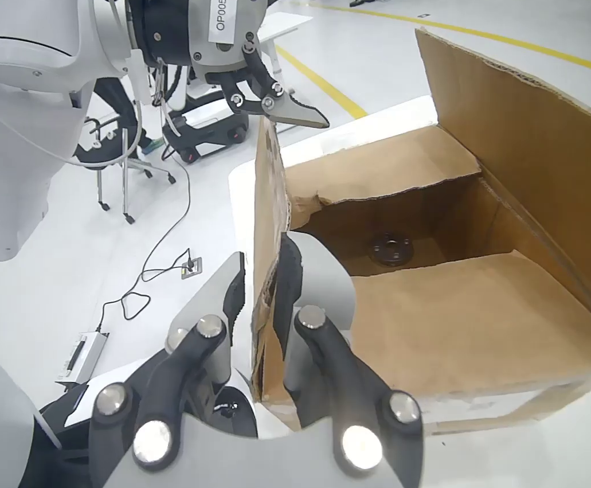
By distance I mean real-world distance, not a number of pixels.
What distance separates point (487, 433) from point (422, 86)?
236.3 cm

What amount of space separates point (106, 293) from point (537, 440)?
70.77 inches

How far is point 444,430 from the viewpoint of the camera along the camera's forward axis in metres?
0.254

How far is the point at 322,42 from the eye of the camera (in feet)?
11.428

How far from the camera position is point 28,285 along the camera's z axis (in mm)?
1679

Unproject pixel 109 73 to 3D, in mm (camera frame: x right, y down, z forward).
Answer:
(-148, -137, 203)

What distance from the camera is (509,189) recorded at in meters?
0.256

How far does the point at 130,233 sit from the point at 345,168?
75.29 inches

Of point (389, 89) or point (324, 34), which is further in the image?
point (324, 34)

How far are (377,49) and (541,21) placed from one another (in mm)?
1384

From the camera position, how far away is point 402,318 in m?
0.199

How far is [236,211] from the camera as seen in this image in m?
0.625

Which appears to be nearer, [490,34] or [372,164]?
[372,164]

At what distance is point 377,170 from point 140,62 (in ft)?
0.818

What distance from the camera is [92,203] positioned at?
224.1cm

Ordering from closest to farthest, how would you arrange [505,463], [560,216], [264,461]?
[264,461]
[560,216]
[505,463]

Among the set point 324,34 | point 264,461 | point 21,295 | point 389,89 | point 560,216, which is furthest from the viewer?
point 324,34

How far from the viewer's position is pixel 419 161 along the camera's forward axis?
12.44 inches

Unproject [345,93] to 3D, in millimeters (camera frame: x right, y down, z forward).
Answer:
(407, -1238, 2331)

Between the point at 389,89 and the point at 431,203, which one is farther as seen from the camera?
the point at 389,89

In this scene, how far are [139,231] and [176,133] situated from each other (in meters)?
0.766

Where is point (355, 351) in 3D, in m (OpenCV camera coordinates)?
(0.041, 0.074, 0.192)

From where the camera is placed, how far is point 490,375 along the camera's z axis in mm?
161
